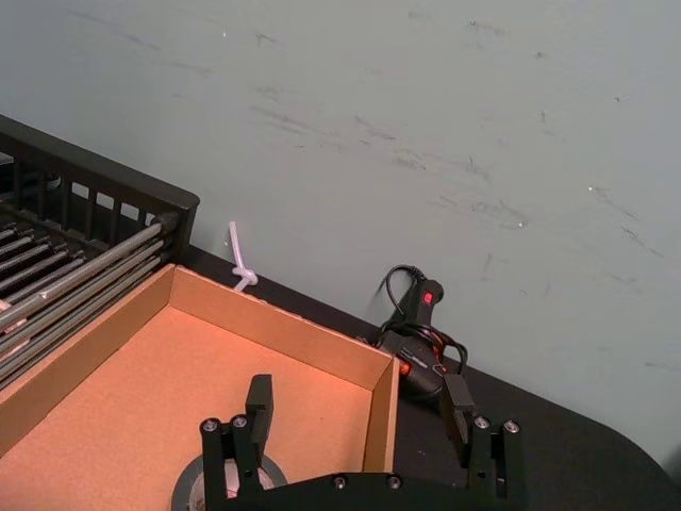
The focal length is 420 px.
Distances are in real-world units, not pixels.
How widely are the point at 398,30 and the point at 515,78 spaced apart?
10.2cm

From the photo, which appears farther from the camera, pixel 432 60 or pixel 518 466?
pixel 432 60

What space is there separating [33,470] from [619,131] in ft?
1.488

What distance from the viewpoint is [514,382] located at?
0.442 m

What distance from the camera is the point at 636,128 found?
1.093ft

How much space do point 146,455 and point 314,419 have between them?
0.112 metres

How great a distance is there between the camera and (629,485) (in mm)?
361

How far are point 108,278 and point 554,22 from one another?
0.369 meters

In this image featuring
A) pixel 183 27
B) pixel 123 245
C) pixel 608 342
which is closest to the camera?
pixel 123 245

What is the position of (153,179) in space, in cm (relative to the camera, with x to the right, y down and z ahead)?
(-15.7, -6.9, 34.7)

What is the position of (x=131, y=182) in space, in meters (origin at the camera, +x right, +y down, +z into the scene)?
(-0.168, -0.063, 0.331)

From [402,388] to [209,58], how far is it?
337 mm

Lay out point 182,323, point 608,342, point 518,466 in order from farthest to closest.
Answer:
point 608,342, point 182,323, point 518,466

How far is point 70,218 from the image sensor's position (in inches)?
14.08

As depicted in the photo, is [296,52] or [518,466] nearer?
[518,466]

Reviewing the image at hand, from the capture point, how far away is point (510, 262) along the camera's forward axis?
0.394 metres

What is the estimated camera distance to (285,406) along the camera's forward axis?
0.302m

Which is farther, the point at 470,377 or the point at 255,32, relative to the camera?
the point at 470,377

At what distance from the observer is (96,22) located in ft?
1.273

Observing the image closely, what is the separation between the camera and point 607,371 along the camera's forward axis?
417 mm

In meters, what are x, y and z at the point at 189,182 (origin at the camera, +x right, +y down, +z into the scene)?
(-0.157, -0.081, 0.428)

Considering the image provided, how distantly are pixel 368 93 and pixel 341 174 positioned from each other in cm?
7.5

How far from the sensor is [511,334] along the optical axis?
1.384 ft
